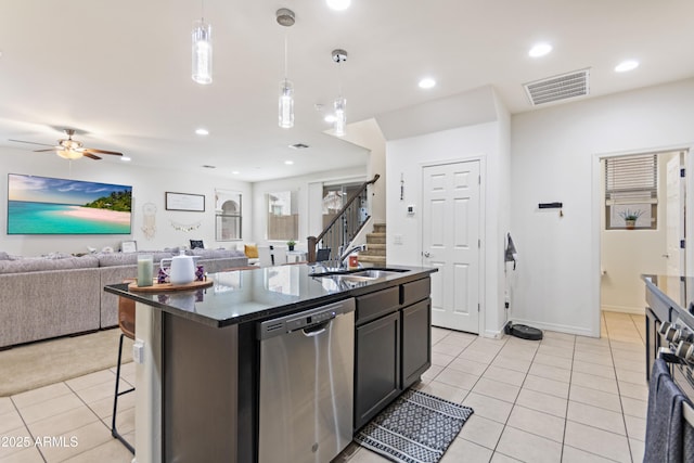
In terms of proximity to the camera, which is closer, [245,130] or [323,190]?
[245,130]

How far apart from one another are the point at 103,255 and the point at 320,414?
4.04 m

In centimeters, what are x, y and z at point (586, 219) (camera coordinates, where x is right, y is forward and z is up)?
(284, 387, 14)

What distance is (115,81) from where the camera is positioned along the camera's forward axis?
3.38 meters

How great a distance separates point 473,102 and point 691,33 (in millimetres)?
1719

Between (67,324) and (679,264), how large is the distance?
6.88 metres

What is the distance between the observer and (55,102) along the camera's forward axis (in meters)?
3.90

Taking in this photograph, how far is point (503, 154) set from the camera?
401 cm

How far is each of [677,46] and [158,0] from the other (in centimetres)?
408

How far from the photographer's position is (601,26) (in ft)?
8.12

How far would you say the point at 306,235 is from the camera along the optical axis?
883cm

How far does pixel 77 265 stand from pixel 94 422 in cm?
245

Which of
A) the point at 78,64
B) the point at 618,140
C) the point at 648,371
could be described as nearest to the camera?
the point at 648,371

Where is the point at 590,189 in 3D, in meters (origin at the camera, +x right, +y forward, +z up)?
(2.88, 3.85, 0.50)

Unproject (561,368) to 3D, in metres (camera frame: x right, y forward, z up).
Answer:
(1.97, 3.00, -1.26)

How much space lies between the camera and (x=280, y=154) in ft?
21.7

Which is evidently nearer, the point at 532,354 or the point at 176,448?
the point at 176,448

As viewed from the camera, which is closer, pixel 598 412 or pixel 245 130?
pixel 598 412

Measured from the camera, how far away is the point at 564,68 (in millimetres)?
3131

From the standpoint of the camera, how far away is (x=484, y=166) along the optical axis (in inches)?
153

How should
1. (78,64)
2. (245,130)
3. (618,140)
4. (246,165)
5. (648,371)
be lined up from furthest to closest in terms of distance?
(246,165) → (245,130) → (618,140) → (78,64) → (648,371)

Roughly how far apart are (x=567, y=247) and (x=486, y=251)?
1.05 metres

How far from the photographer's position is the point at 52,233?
257 inches
